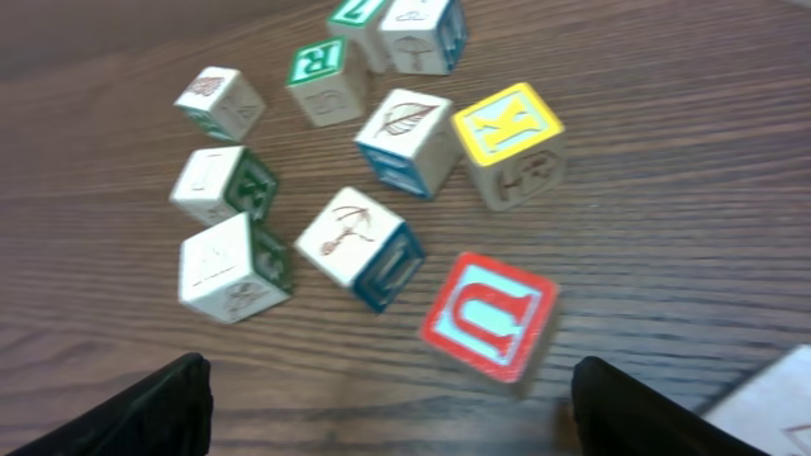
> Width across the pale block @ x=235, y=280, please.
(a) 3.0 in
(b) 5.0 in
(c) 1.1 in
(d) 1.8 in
d
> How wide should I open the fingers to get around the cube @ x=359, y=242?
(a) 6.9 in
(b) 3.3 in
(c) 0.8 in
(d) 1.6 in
d
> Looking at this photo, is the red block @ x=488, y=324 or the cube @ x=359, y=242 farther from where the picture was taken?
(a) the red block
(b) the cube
b
